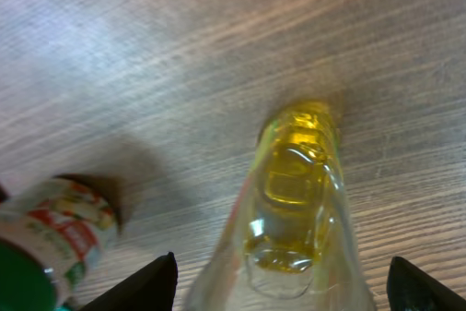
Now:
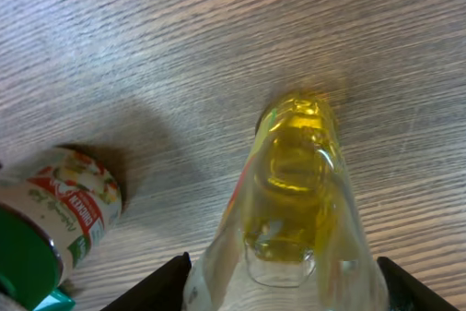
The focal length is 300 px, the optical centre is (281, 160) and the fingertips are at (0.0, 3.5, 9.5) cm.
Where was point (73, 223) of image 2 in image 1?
[68, 252]
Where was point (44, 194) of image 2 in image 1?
[42, 226]
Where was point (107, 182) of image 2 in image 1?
[101, 209]
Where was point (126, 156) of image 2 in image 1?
[120, 184]
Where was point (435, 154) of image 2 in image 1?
[410, 178]
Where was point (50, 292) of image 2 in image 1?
out of view
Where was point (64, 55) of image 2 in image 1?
[60, 96]
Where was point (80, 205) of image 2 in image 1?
[75, 234]
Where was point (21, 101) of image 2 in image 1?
[23, 136]
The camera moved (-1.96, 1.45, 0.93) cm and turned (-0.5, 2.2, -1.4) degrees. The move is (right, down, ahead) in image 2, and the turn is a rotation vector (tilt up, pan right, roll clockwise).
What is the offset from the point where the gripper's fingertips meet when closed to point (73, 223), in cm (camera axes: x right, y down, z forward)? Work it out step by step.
In image 1: (68, 252)
Lens distortion: small
With the camera's turn undone = (68, 252) rotated by (0.5, -2.2, 1.4) degrees = (49, 246)
Shift in x = 49 - 73 = -24 px
Pixels from centre = 49 - 281 = -232 px
Depth = (focal length * move right - pixels from centre * move ahead) / shift = (300 * (-1.96) - (-232) * 0.93) / (-24) = (-588 - (-215.76)) / (-24) = -372.24 / (-24) = 15.5 cm
Right of the camera ~ -10.9 cm
Down from the camera ~ 3.3 cm
From the fingertips = (right, down, depth) - fingertips = (-10.9, 3.3, 15.5) - (0.0, 3.5, 9.5) = (-10.9, -0.2, 6.0) cm
Between the fingers? no
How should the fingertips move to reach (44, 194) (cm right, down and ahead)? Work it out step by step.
In image 1: (42, 226)
Lens distortion: small
With the camera's turn undone = (42, 226) rotated by (0.5, -2.2, 1.4) degrees = (21, 219)
Shift in y = 219 - 194 = 25 px
Pixels from centre = 219 - 160 = 59 px
Depth = (focal length * move down - pixels from centre * move ahead) / shift = (300 * 1.45 - 59 * 0.93) / 25 = (435 - 54.87) / 25 = 380.13 / 25 = 15.2 cm
Right of the camera ~ -12.2 cm
Down from the camera ~ 1.7 cm
From the fingertips = (right, down, depth) - fingertips = (-12.2, 1.7, 15.2) - (0.0, 3.5, 9.5) = (-12.2, -1.8, 5.7) cm
Between the fingers? no
